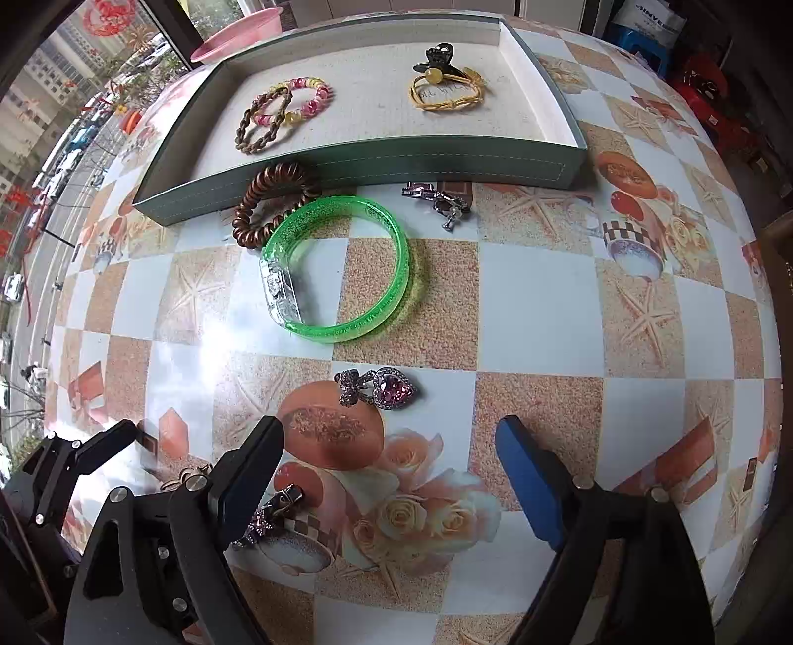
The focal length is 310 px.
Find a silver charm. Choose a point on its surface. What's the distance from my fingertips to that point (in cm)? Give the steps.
Where the fingertips would meet: at (391, 423), depth ≈ 12.9 cm
Silver charm: at (392, 388), depth ≈ 12.6 cm
Ahead = object depth - fingertip depth = 12.6 - 12.9 = -0.3 cm
Right of the fingertips ≈ 0.0 cm
Down from the fingertips ≈ -1.6 cm
Straight-line distance = sqrt(ahead^2 + right^2 + down^2) = sqrt((-0.3)^2 + 0.0^2 + (-1.6)^2) = 1.6 cm
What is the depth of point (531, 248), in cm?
13.8
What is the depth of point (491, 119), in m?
0.15
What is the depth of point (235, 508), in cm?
7.0
